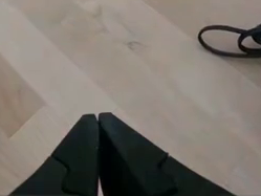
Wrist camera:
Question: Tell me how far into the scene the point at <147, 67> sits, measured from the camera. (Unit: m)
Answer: About 0.323 m

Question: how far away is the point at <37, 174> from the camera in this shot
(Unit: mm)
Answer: About 65 mm

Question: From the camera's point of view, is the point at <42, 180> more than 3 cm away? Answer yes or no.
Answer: Yes

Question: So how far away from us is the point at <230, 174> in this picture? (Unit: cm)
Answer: About 29.2 cm

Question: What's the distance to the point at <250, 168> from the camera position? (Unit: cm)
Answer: About 29.3 cm

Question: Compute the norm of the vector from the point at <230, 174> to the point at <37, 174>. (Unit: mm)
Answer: About 250 mm

